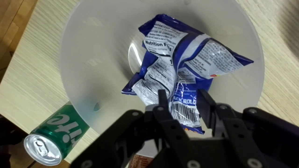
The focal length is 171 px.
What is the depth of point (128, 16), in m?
0.229
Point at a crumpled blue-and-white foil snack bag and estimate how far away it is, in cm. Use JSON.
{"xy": [184, 76], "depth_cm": 19.4}
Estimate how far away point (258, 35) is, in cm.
21.1
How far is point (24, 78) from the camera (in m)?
0.312
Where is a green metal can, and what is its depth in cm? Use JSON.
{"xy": [56, 138], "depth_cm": 21.6}
